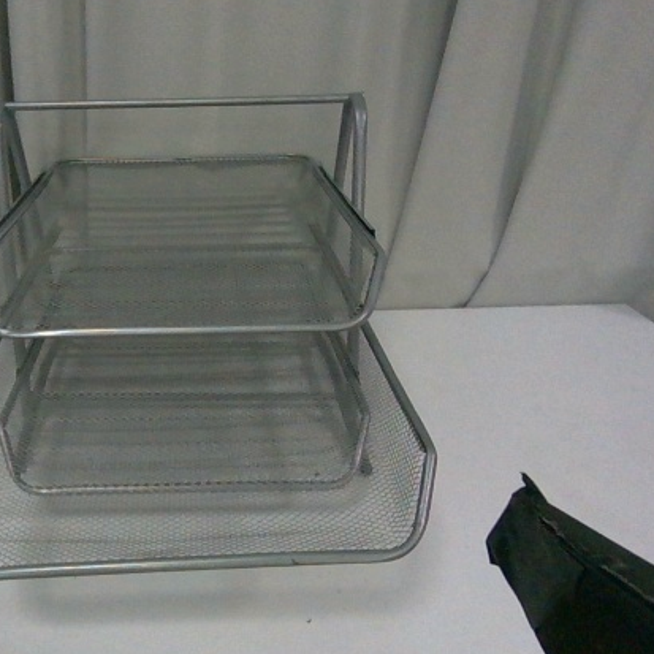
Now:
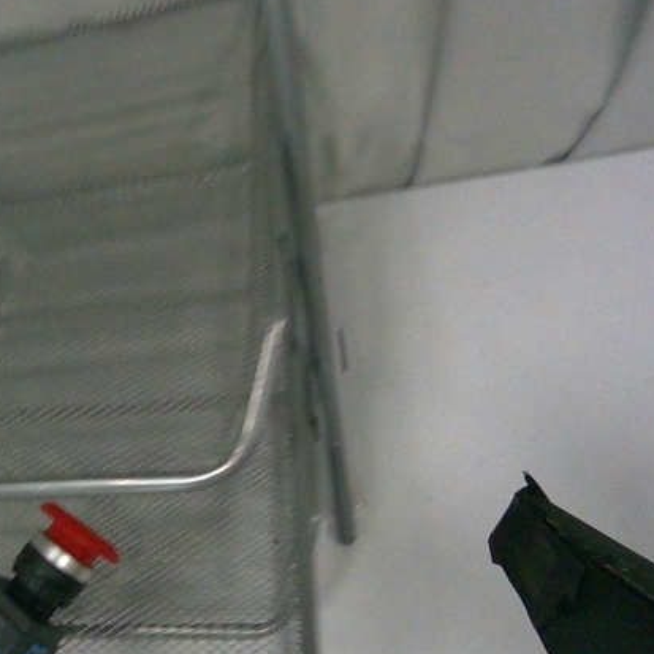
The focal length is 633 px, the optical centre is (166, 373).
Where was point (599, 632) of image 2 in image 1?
on the gripper
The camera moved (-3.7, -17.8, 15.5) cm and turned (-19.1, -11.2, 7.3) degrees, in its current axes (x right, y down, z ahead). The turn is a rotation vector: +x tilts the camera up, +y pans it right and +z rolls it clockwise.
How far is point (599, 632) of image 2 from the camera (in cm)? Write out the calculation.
In image 1: it moves with the camera, so can't triangulate
Estimated depth ≈ 7.9 cm
